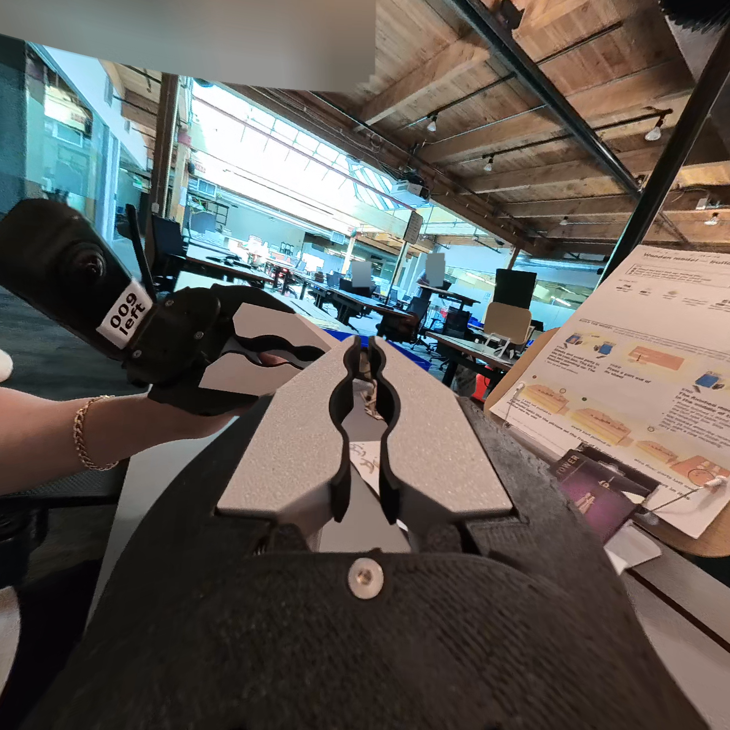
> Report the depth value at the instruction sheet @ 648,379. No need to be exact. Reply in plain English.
The instruction sheet @ 648,379 sits 18 inches from the camera.
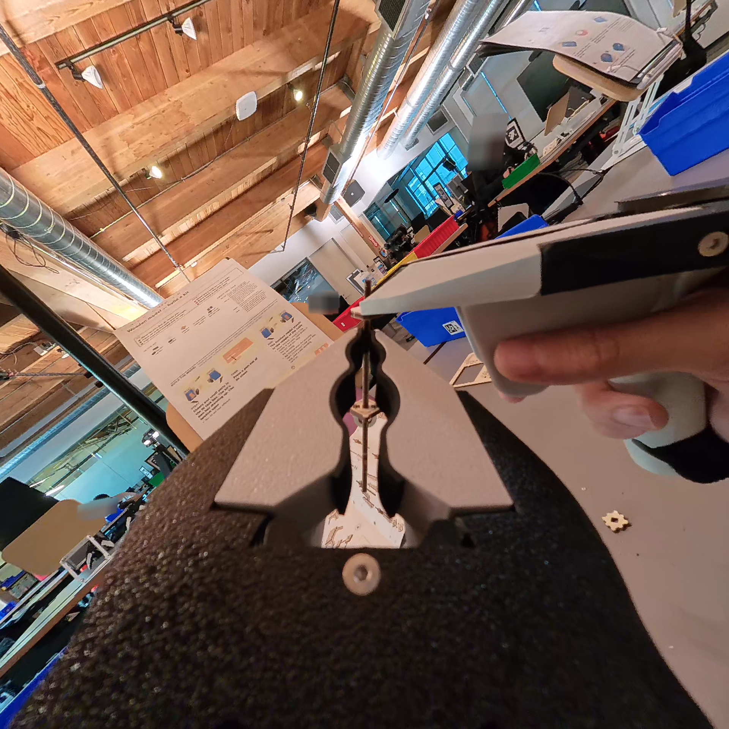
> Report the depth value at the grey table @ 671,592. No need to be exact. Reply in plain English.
The grey table @ 671,592 sits 6 inches from the camera.
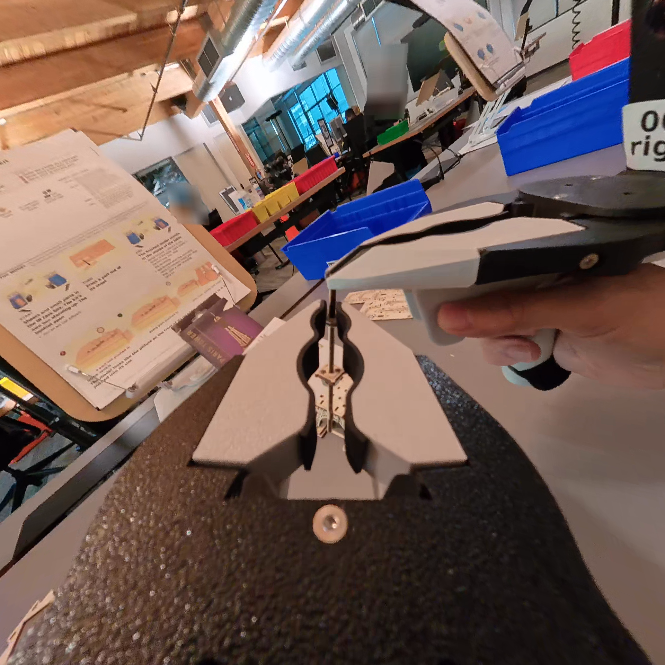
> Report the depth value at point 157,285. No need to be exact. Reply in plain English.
Point 157,285 sits 18 inches from the camera.
